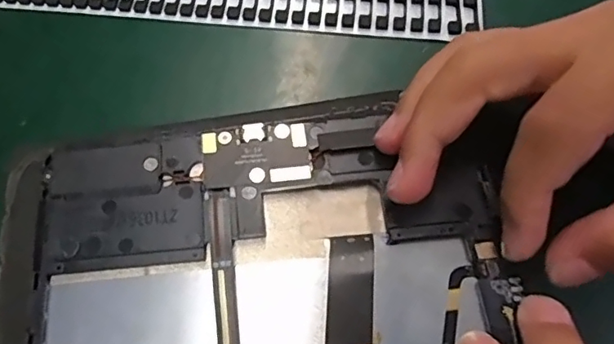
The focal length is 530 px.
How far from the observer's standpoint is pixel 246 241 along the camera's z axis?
171mm

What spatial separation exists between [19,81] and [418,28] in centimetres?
16.7

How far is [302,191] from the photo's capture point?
17.8cm

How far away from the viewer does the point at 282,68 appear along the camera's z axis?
0.709ft

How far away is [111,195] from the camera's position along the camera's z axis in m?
0.173

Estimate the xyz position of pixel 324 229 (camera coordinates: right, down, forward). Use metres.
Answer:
(0.005, 0.018, 0.175)

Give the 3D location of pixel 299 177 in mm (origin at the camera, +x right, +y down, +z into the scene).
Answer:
(-3, 2, 178)

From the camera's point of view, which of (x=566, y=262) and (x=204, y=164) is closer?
(x=566, y=262)

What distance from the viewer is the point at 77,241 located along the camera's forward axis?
0.550 feet

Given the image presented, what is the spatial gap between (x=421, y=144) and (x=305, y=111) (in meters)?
0.049

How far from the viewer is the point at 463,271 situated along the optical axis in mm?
171

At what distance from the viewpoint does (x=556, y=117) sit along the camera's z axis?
144 millimetres

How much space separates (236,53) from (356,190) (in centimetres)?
8.1

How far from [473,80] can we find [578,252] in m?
0.055

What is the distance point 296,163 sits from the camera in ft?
0.587

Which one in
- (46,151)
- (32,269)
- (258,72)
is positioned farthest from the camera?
(258,72)

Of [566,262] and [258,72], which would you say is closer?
[566,262]

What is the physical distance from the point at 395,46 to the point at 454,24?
2.5 centimetres

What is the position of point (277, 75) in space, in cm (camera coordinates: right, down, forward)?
(-1.2, -4.0, 21.5)

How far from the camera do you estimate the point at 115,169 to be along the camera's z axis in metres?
0.176

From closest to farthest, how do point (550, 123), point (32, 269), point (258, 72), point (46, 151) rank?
1. point (550, 123)
2. point (32, 269)
3. point (46, 151)
4. point (258, 72)

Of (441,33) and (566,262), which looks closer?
(566,262)

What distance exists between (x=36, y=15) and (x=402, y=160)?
0.563ft
